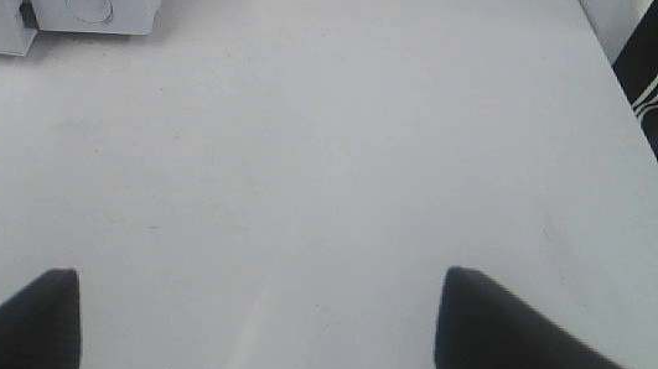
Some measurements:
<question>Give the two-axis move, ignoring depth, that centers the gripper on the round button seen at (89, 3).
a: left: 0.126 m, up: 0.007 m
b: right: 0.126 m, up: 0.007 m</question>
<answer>a</answer>
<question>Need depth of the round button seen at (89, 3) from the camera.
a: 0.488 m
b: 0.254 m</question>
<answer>a</answer>
